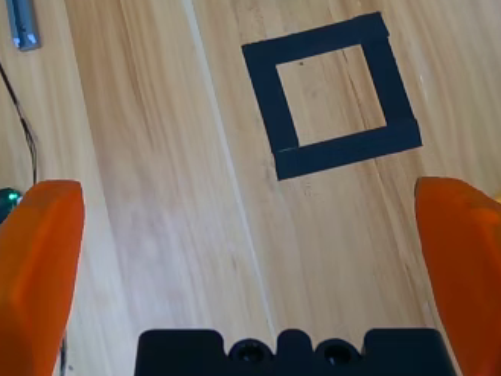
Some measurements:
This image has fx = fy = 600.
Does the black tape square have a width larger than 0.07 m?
yes
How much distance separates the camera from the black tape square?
about 0.412 m
